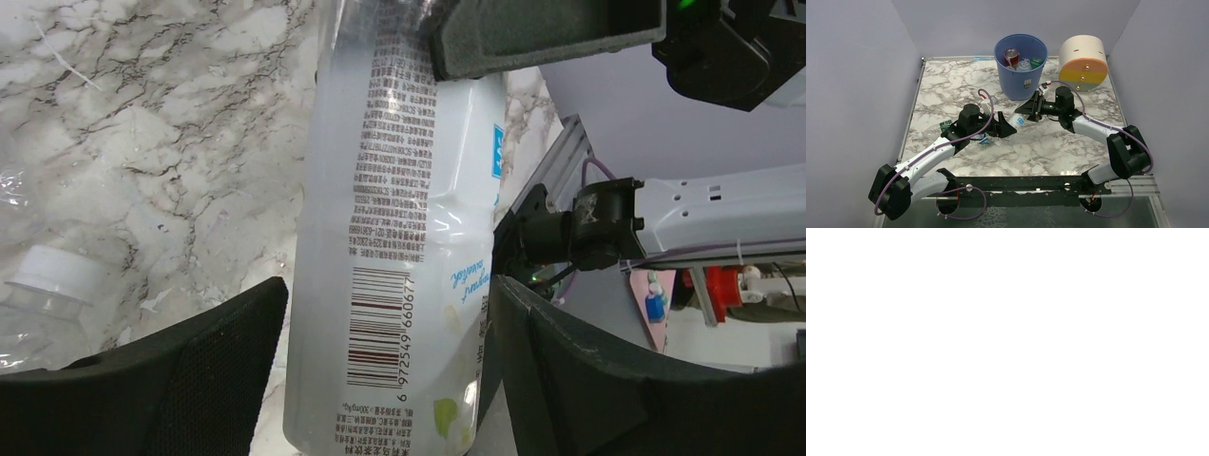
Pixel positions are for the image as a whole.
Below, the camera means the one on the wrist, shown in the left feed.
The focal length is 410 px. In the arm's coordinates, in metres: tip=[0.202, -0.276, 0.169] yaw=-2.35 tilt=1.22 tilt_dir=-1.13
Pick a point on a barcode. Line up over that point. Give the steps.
Barcode: pixel (378, 328)
Spot straight below the gripper: (387, 283)
Error right in the picture ~ -0.028 m
Error up in the picture ~ -0.015 m
Picture right, in the arm's axes = (cos(yaw), sin(yaw)) = (cos(-2.35), sin(-2.35)) = (-0.703, -0.711)
Picture up, in the arm's axes = (-sin(yaw), cos(yaw)) = (0.711, -0.703)
Move = error right * picture right + error up * picture up = -0.028 * (-0.703, -0.711) + (-0.015) * (0.711, -0.703) = (0.009, 0.030) m
New position = tip + move = (0.202, -0.276) + (0.009, 0.030) = (0.211, -0.246) m
Length of the move = sqrt(0.009**2 + 0.030**2) = 0.031 m
Lined up before moving (within 0.02 m)? 0.031 >= 0.02, so no
